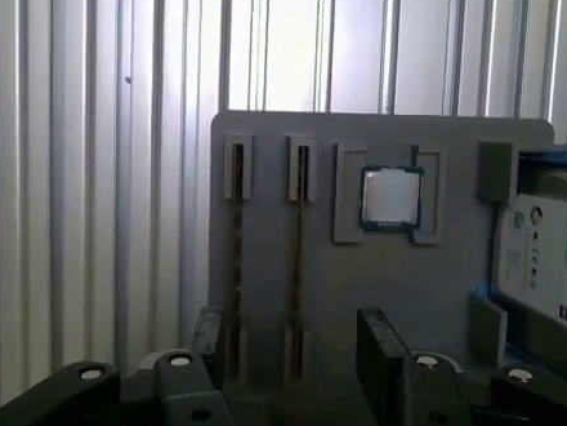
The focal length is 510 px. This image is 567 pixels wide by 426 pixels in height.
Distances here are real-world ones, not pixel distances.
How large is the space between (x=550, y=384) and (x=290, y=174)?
18.9 cm

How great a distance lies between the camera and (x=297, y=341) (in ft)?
1.00

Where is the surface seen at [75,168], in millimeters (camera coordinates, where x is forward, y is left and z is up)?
(299, 125, 27)

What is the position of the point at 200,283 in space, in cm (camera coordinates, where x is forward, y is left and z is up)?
(31.5, 5.2, -4.3)

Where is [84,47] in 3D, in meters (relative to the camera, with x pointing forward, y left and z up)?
(0.288, 0.117, 0.098)

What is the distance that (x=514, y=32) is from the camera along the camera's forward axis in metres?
0.31

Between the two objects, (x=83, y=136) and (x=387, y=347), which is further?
(x=83, y=136)

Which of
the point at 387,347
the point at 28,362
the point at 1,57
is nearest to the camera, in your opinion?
the point at 387,347

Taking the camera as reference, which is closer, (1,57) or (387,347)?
(387,347)

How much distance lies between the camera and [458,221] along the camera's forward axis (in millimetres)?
313

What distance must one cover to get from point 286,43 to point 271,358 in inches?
7.48

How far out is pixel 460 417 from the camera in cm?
9.2

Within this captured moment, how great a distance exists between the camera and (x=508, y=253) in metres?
0.30

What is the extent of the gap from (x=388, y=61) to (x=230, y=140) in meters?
0.11

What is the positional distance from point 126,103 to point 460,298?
234 mm

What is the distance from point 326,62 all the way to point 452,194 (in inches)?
4.29

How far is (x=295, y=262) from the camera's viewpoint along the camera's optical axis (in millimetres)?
307

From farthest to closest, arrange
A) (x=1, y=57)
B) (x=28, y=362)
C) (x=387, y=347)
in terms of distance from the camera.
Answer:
(x=28, y=362), (x=1, y=57), (x=387, y=347)

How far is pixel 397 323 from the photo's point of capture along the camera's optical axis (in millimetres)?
320

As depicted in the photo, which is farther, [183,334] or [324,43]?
[183,334]

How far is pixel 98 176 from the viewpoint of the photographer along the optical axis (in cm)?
30.1

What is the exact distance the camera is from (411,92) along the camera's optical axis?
307 mm

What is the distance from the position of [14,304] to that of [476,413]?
28.5cm
